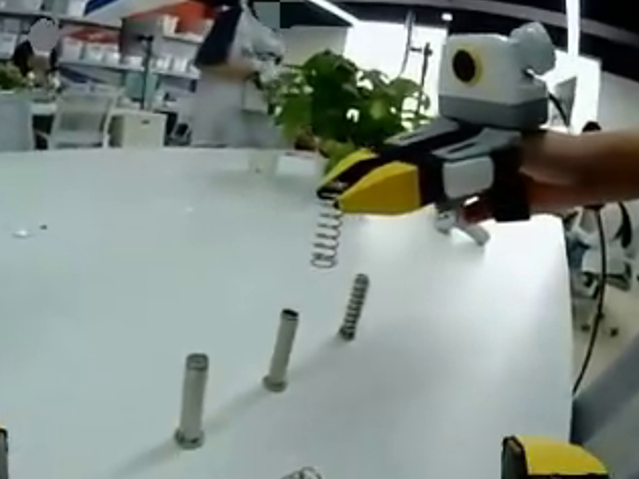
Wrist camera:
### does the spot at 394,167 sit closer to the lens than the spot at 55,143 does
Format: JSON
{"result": true}

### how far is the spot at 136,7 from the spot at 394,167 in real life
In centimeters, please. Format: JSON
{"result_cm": 585.4}

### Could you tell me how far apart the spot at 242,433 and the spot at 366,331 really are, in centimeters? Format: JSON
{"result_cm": 18.4}

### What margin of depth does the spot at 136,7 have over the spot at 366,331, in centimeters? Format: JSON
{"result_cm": 426.9}

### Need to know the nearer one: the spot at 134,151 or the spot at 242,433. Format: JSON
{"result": "spot at 242,433"}

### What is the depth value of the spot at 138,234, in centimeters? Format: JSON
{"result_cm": 50.9}

